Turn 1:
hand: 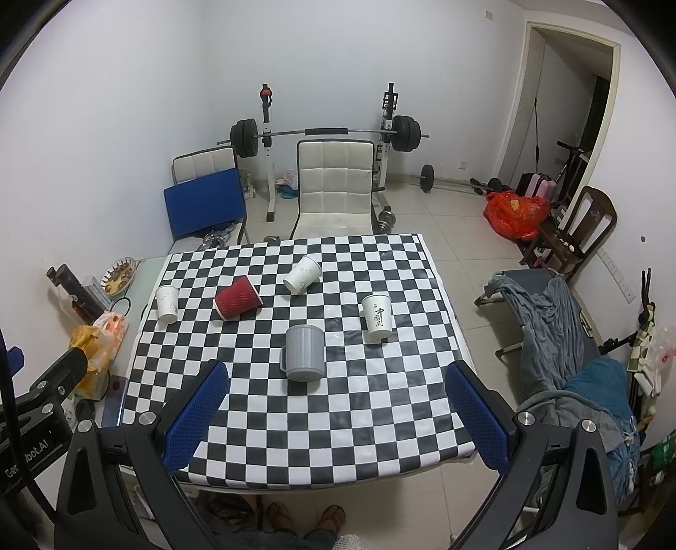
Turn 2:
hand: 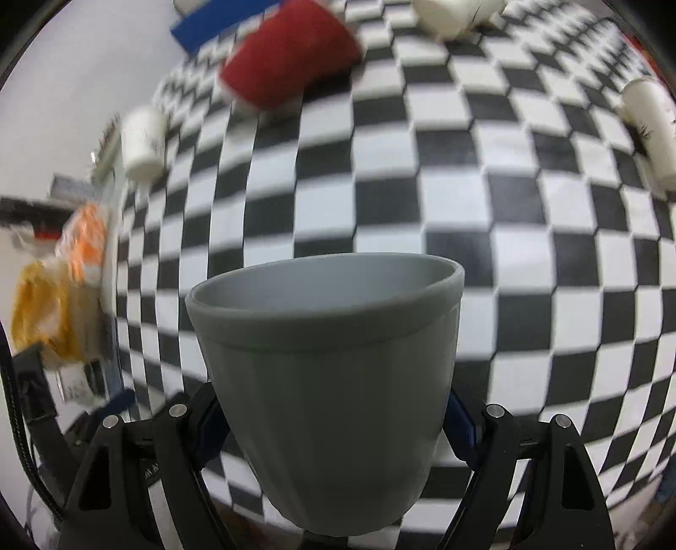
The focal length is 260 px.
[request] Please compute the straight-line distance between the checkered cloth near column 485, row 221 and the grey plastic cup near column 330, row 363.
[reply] 0.139 m.
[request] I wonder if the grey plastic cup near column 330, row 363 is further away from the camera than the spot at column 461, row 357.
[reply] No.
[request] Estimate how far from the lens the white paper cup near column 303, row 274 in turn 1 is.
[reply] 0.658 m.
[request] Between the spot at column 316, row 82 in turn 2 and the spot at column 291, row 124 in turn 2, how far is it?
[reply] 0.051 m.
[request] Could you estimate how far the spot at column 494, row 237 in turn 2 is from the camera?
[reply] 0.134 m.
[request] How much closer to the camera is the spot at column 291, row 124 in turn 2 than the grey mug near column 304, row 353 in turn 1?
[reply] 0.321 m.
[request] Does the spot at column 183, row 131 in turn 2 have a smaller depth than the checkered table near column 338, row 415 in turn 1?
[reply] Yes.
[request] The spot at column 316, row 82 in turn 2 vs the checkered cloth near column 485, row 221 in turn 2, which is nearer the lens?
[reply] The checkered cloth near column 485, row 221 in turn 2.
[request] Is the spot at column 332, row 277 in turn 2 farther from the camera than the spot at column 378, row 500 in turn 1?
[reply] No.
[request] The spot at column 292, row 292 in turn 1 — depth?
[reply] 0.677 m.
